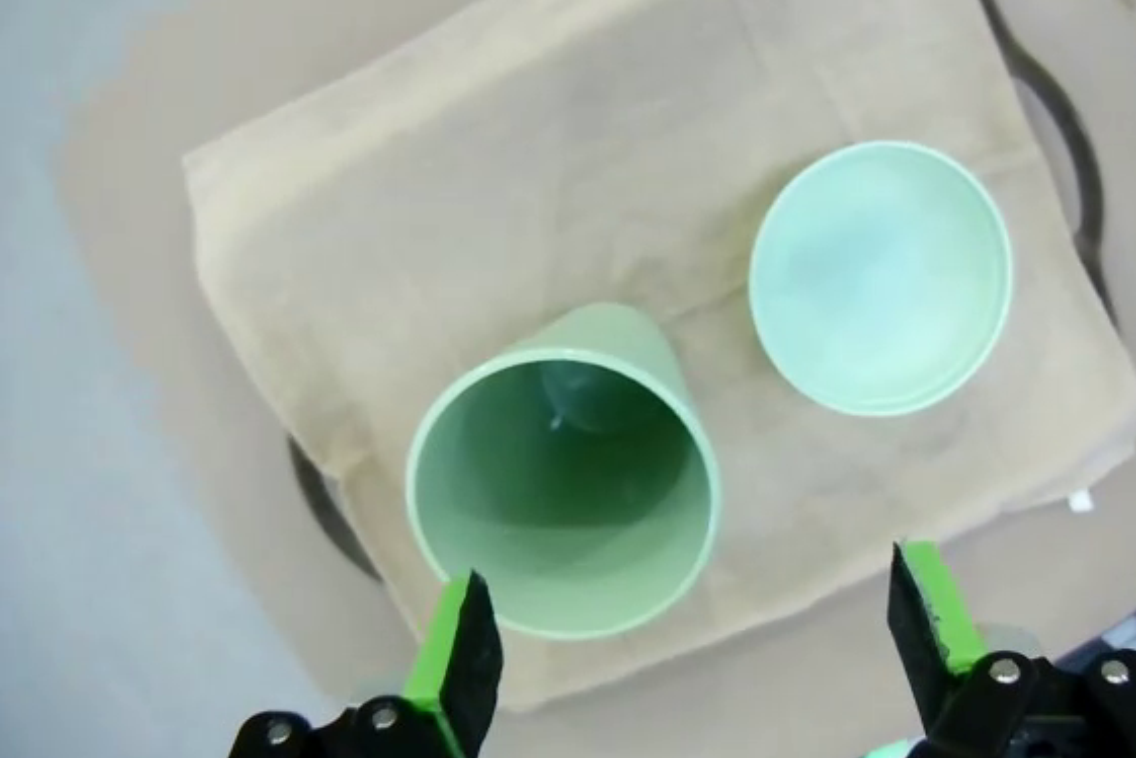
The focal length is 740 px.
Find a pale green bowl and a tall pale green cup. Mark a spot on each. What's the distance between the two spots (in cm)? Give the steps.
Pale green bowl: at (879, 290), depth ~ 31.3 cm
Tall pale green cup: at (563, 479), depth ~ 30.2 cm
Gap across the image ~ 15.9 cm
Depth gap = 31.3 - 30.2 = 1.1 cm
Total distance = sqrt(gap across the image**2 + depth gap**2) = sqrt(15.9**2 + 1.1**2) = 15.9 cm
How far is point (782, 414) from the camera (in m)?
0.352
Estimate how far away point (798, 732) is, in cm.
39.3
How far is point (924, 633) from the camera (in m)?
0.108
